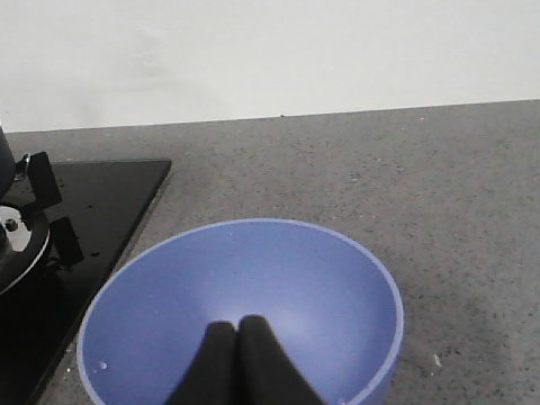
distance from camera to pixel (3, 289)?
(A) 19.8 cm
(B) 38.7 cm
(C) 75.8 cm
B
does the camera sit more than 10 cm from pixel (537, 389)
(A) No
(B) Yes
B
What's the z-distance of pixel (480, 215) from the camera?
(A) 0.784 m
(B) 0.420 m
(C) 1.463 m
B
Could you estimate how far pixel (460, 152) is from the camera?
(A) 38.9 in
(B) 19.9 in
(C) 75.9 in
B
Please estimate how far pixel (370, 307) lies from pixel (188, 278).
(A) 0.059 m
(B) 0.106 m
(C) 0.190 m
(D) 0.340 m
B
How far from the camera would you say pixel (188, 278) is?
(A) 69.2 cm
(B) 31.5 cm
B
